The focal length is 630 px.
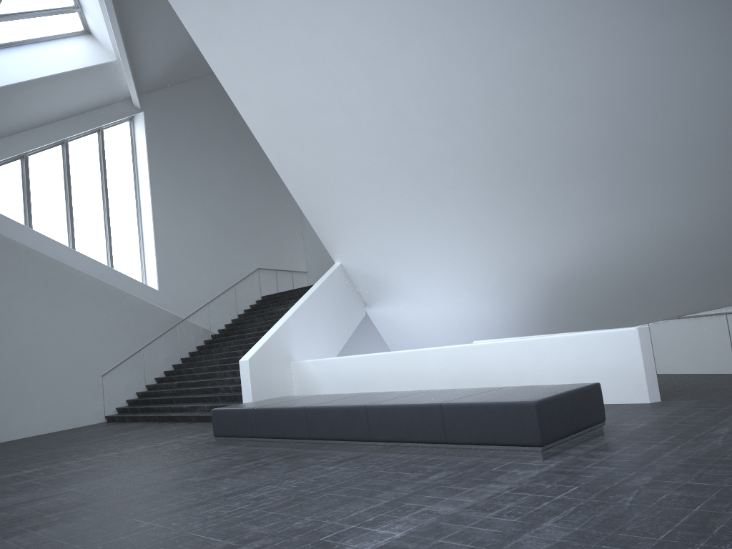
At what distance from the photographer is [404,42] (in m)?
10.3

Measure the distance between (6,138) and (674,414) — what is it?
16334 millimetres

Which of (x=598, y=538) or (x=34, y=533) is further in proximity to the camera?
(x=34, y=533)

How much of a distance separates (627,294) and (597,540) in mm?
9846

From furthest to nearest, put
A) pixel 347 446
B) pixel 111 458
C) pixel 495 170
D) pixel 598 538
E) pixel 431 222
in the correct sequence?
pixel 431 222 > pixel 495 170 > pixel 111 458 > pixel 347 446 > pixel 598 538

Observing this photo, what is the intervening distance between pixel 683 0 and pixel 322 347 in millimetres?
11394

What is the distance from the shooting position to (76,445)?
12301mm

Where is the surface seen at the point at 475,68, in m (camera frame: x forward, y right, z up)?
(9.97, 1.72, 3.23)

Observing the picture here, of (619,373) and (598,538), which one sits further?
(619,373)

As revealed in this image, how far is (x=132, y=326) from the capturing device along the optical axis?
61.8ft

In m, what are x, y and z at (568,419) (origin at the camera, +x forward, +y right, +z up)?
(6.54, 2.09, -1.49)

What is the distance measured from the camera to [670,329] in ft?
41.7

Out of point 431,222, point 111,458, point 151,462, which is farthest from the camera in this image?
point 431,222

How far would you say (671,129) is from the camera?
9051mm

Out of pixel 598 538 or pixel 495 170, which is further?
pixel 495 170

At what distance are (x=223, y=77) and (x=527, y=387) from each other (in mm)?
9721

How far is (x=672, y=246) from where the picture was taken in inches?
432

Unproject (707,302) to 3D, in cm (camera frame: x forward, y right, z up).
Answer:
(1171, 631, -52)

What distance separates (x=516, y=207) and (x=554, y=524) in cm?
879

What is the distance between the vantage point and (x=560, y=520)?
4.23 metres

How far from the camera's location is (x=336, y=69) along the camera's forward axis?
11.7m

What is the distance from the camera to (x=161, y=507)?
600 centimetres

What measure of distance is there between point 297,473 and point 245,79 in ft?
30.2
